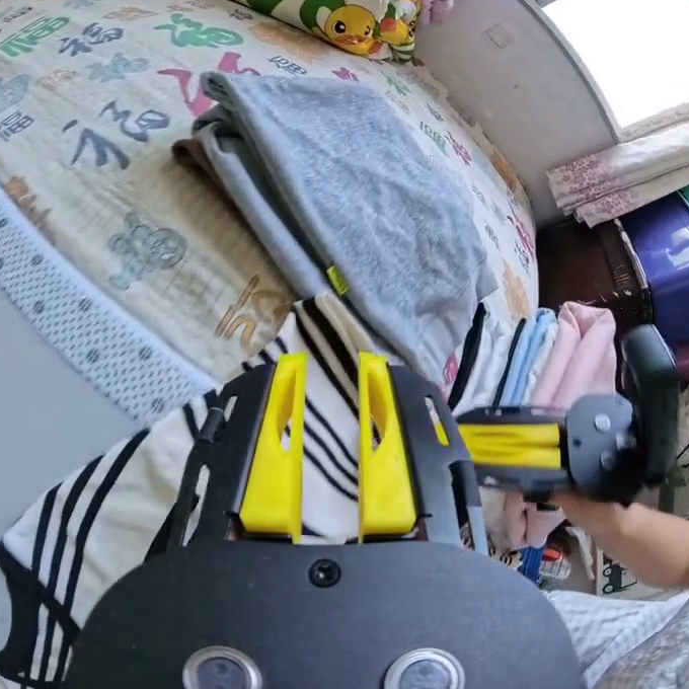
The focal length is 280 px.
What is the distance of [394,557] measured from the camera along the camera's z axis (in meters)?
0.047

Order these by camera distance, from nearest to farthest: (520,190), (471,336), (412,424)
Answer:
(412,424) → (471,336) → (520,190)

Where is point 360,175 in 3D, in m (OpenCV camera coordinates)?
(0.018, -0.182, 0.277)

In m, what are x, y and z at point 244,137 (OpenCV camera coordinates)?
(-0.083, -0.177, 0.196)

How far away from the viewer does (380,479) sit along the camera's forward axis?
0.231ft

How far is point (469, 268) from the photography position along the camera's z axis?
1.117 feet

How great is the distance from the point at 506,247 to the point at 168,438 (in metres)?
0.781

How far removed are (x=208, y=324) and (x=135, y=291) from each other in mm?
64

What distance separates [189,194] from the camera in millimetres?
208

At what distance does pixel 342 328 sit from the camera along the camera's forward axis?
248 mm

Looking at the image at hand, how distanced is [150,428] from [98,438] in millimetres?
39

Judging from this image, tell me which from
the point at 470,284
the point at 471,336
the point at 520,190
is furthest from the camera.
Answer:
the point at 520,190

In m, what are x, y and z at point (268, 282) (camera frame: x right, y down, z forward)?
(-0.067, -0.055, 0.241)

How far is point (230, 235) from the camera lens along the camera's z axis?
0.226 m

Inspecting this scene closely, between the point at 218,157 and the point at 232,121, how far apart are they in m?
0.045

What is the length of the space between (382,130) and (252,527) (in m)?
0.423

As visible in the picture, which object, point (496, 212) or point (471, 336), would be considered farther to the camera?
point (496, 212)

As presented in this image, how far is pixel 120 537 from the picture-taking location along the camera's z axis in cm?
12.7

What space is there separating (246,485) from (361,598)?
0.134 ft

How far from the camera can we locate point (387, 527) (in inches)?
2.35

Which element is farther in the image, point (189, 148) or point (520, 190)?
point (520, 190)

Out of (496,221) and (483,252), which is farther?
(496,221)

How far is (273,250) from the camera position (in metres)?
0.223
